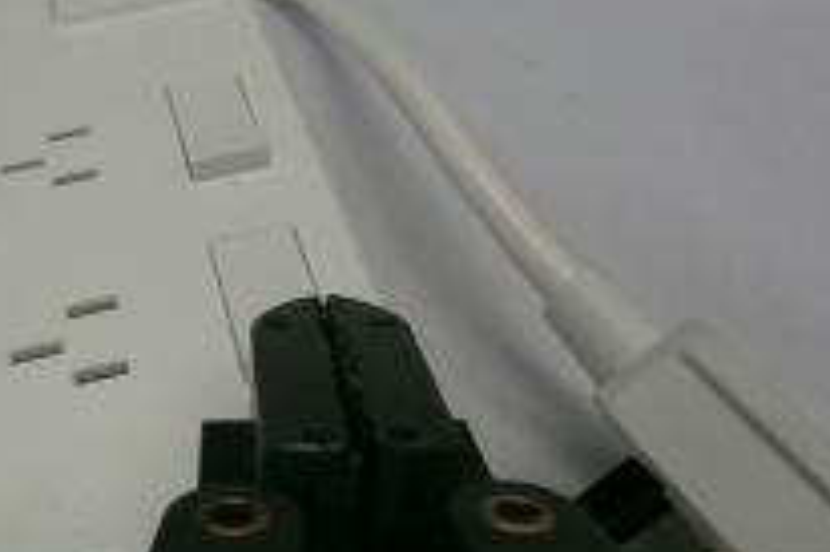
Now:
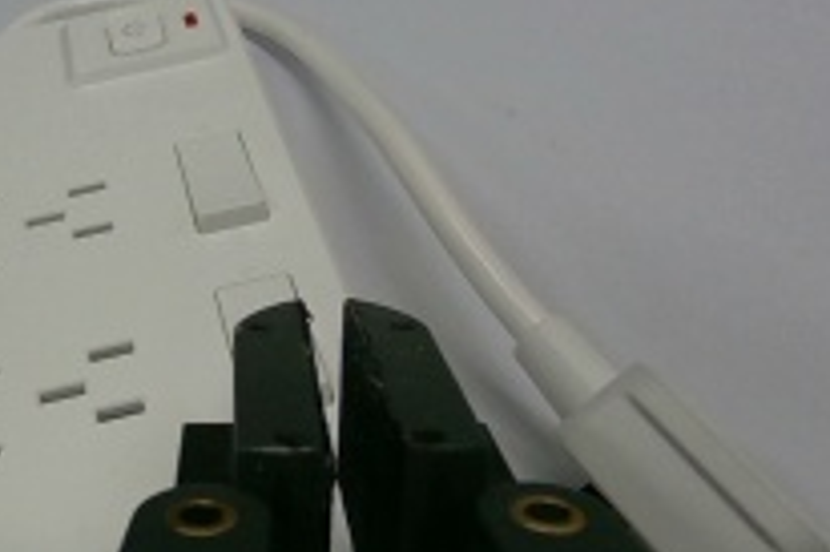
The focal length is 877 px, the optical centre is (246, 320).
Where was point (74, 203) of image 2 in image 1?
[55, 149]
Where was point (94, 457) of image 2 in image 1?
[70, 423]
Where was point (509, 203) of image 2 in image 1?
[530, 157]
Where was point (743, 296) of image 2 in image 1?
[789, 256]
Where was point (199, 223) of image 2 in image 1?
[192, 170]
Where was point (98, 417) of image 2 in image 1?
[76, 379]
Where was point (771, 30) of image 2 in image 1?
out of view
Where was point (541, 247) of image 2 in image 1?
[566, 204]
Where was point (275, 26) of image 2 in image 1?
out of view
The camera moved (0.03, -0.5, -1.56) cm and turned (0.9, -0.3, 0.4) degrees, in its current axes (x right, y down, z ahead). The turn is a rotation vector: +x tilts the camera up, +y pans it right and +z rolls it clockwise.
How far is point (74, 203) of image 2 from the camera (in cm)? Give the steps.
Same point in image 1: (55, 149)
Lens distortion: small
With the camera's turn undone = (55, 149) rotated by (-0.9, 0.3, -0.4) degrees = (59, 165)
Parallax in y = 165 - 203 = -38 px
Pixels from centre = 165 - 320 = -155 px
Depth = (focal length · move down - pixels from centre · move ahead) / parallax = (877 · (-0.5) - (-155) · (-1.56)) / (-38) = (-438.5 - 241.8) / (-38) = -680.3 / (-38) = 17.9 cm
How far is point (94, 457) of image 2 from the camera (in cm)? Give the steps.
Same point in image 1: (70, 423)
Lens distortion: small
With the camera's turn undone = (70, 423) rotated by (-0.9, 0.3, -0.4) degrees = (75, 438)
Parallax in x = 75 - 94 = -19 px
Pixels from centre = 75 - 246 = -171 px
Depth = (focal length · move right - pixels from centre · move ahead) / parallax = (877 · 0.03 - (-171) · (-1.56)) / (-19) = (26.31 - 266.76) / (-19) = -240.45 / (-19) = 12.7 cm
